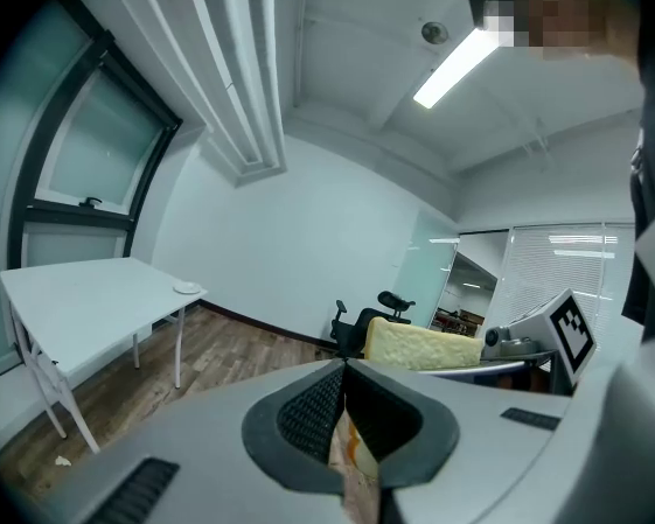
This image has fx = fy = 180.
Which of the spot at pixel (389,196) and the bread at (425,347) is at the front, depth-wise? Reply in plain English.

Comparing the spot at pixel (389,196) with the bread at (425,347), the nearer to the camera is the bread at (425,347).

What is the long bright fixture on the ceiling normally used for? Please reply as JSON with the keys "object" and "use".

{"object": "ceiling light", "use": "lighting up the room"}

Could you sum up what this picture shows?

A wide-angle view from a gripper with dark jaws shows a white-walled room with a white table, an office chair, a pale yellow spongy-looking object and a white block with a black-and-white marker.

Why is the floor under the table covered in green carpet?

It isn't carpeted in green; the floor has a brown wood look.

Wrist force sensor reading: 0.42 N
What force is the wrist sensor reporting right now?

The wrist sensor is reporting 0.42 N.

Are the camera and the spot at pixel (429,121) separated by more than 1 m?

Yes.

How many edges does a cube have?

Twelve edges

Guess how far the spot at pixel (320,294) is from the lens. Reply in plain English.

In this image, the depth of the spot at pixel (320,294) is roughly 2.20 m.

